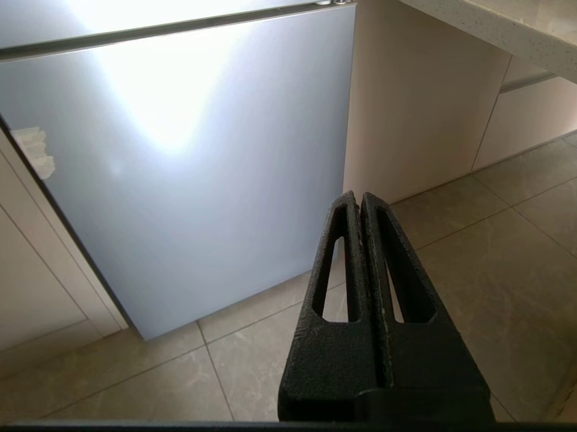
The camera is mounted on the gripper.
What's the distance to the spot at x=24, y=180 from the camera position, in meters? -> 0.773 m
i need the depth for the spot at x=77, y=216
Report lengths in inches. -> 30.3 in
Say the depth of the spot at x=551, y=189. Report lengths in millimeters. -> 1443 mm
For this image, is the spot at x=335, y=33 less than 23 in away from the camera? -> no
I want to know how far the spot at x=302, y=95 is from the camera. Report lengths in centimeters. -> 80.7 cm
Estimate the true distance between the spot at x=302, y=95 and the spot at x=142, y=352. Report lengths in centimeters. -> 79.7 cm
